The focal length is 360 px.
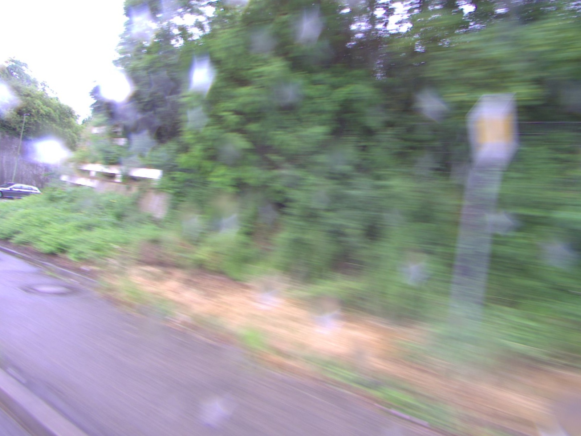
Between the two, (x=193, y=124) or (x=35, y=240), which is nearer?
(x=193, y=124)

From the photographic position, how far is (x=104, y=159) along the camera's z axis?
12.8 m

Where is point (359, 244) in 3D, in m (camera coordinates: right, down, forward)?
(1.02, 0.38, 5.25)

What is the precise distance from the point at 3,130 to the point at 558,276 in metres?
46.5

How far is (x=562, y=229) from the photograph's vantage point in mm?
4443

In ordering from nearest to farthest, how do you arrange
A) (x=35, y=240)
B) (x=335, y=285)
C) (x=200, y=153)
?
(x=335, y=285) < (x=200, y=153) < (x=35, y=240)

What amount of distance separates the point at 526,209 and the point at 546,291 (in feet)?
3.57

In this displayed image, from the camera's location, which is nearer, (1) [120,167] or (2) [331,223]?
(2) [331,223]

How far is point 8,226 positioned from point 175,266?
18.0 ft

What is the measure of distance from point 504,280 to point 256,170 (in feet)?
16.6

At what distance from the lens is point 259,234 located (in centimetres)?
758

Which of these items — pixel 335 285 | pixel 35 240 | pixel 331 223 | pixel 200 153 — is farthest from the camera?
pixel 35 240

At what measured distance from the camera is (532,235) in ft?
15.5

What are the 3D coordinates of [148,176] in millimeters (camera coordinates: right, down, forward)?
(-4216, -1191, 10879)

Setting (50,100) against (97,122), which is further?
(50,100)

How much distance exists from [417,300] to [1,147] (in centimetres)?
4487

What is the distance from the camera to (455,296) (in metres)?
4.90

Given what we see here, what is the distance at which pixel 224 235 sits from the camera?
651 cm

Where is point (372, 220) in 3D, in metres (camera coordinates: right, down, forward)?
(1.32, 0.04, 5.72)

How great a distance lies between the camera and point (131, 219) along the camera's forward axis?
9.54 meters

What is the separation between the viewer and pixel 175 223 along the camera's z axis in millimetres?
8696

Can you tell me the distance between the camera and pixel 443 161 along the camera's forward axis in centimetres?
768

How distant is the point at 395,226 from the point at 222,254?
3042 millimetres
